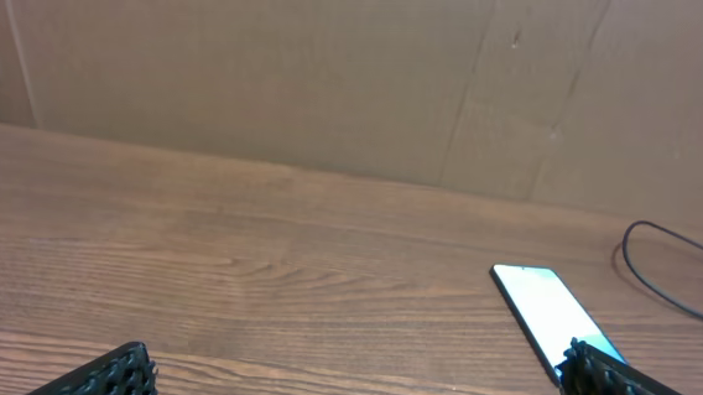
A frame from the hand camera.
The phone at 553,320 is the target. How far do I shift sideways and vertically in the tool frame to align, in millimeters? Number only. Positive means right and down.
194, 174
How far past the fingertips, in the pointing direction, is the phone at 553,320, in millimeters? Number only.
228
